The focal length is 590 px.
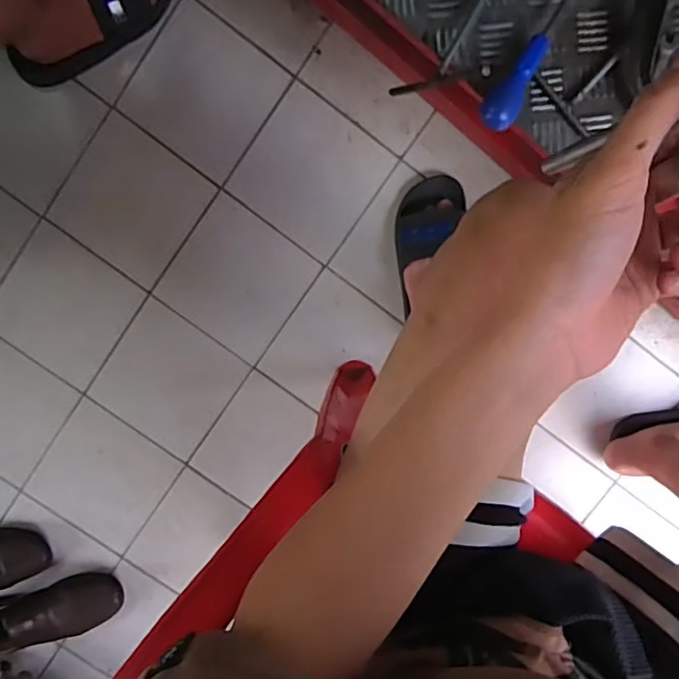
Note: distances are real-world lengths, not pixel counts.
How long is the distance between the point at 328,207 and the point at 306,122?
0.130 m

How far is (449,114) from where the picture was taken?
3.120 ft

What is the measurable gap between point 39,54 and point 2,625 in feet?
2.864

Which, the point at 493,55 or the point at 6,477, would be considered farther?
the point at 6,477

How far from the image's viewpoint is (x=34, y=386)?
103.1 centimetres

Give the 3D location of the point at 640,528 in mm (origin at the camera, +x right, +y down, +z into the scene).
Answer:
(489, 307, 908)

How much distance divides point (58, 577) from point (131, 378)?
1.183 ft

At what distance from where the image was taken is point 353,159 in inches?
38.21

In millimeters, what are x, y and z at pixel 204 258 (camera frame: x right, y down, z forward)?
(-210, -120, 975)

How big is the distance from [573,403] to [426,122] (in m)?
0.499

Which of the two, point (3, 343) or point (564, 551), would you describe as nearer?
point (564, 551)

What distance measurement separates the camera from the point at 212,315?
97.8 centimetres

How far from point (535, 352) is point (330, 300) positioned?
725 millimetres

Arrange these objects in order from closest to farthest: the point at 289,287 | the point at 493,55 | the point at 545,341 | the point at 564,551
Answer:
the point at 545,341, the point at 564,551, the point at 493,55, the point at 289,287

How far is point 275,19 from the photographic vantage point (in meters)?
0.971

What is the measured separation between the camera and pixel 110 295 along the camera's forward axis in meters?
1.026

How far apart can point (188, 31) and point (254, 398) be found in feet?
1.824

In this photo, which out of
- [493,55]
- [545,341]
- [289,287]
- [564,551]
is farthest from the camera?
[289,287]

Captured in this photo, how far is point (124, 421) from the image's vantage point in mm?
984

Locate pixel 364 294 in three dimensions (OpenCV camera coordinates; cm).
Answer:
(4.2, -6.6, 96.3)

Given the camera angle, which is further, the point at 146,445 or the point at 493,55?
the point at 146,445

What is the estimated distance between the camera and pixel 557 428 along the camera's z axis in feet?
3.091

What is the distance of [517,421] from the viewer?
27.2 centimetres
